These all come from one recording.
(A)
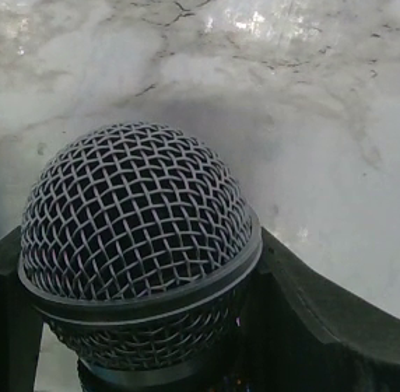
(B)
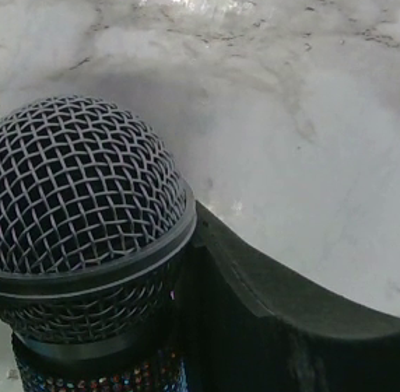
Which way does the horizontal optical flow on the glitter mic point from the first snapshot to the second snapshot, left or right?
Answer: Left
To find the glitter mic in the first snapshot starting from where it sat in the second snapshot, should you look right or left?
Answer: Right
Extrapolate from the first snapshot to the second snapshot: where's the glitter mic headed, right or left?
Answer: Left
